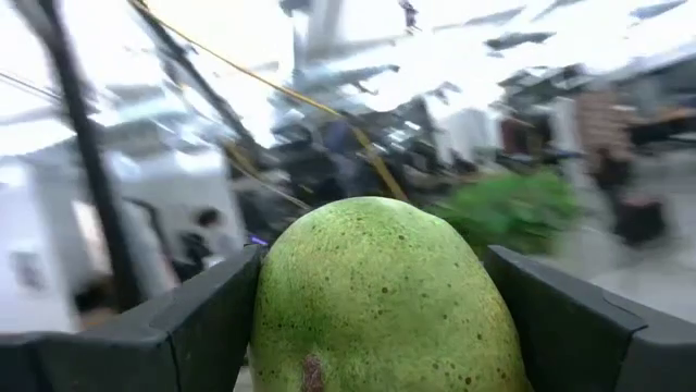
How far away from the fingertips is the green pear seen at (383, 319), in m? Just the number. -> 0.034
